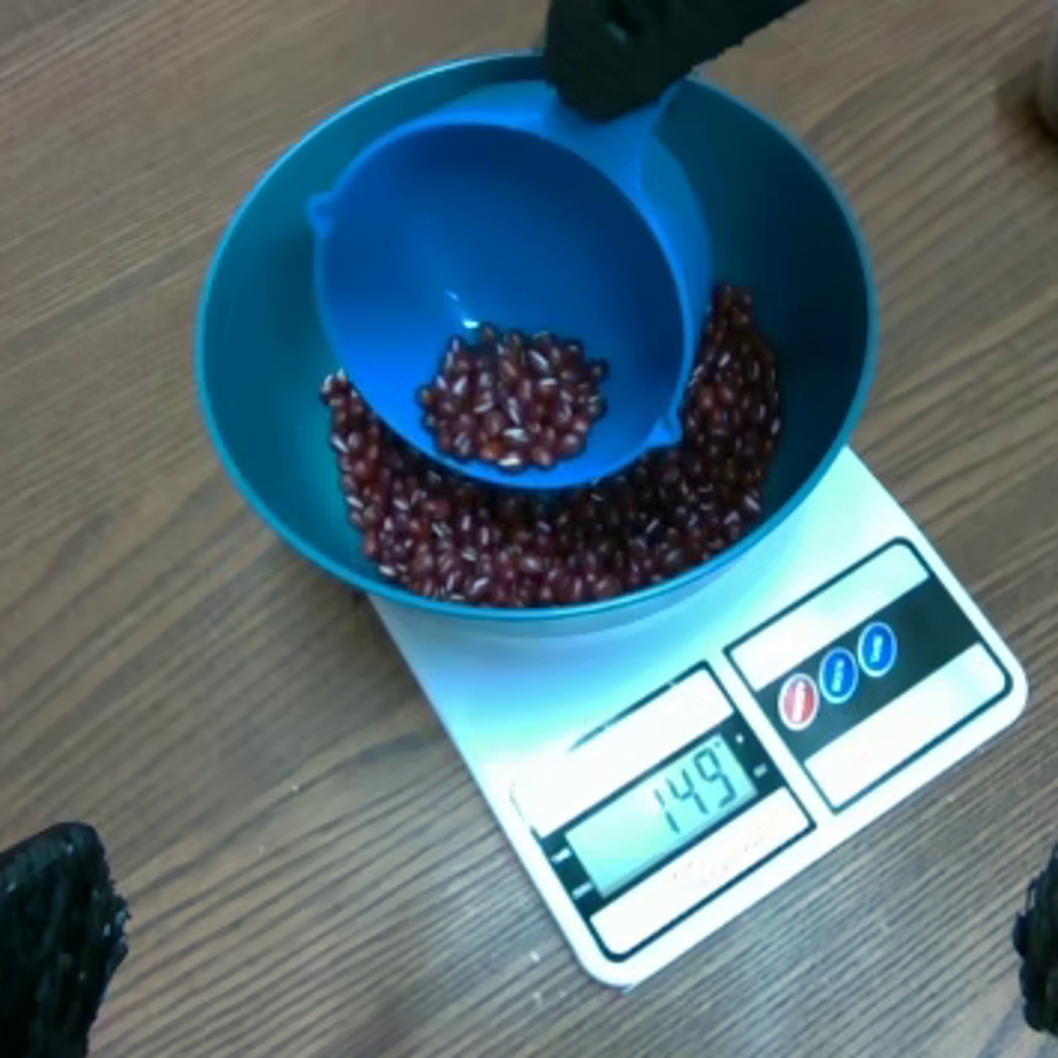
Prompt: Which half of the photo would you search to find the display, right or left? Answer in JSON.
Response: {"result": "right"}

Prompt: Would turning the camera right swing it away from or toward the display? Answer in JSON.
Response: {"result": "toward"}

